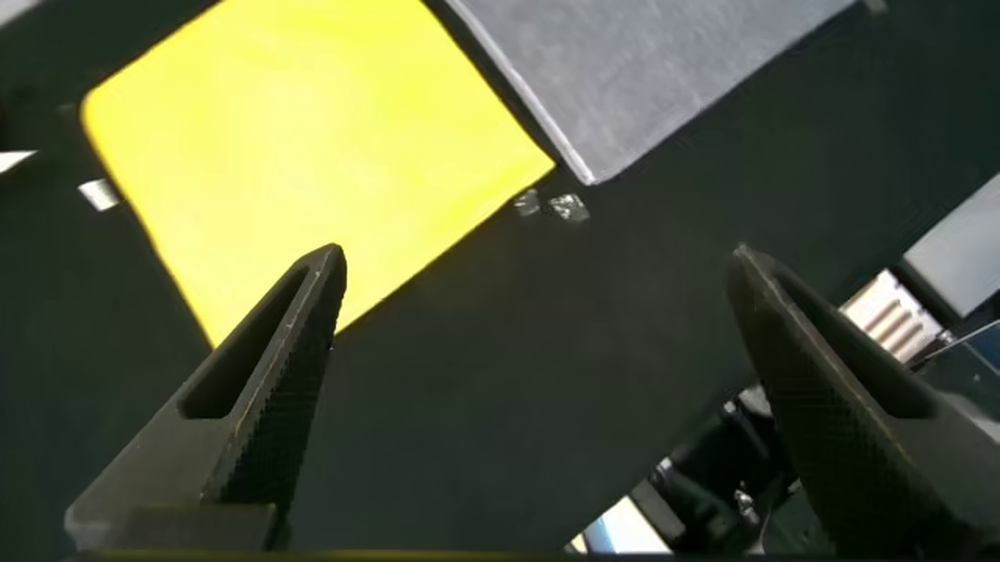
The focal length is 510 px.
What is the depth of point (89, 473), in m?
0.366
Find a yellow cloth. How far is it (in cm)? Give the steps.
Pixel: (303, 127)
Endpoints: (159, 251), (452, 44)
Span in pixels = √((452 − 159)² + (251 − 44)²) = 359 px
Real span ≈ 28.1 cm
Distance from the camera = focal length × real span / span in pixels = 510 × 28.1 / 359 = 39.9 cm
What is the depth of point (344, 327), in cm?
38.2
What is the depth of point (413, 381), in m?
0.378
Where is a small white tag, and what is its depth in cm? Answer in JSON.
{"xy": [99, 194], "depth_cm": 39.0}
